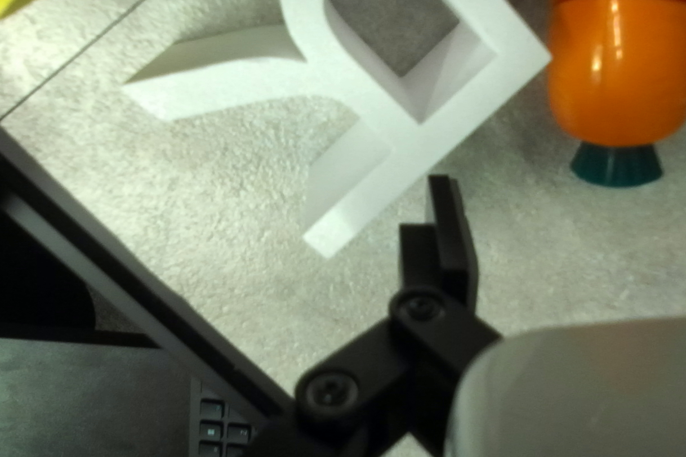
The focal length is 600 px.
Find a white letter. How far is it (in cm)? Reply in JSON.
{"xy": [497, 29], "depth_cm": 11.6}
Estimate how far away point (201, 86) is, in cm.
11.5
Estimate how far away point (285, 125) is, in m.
0.162
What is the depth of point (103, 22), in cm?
14.8
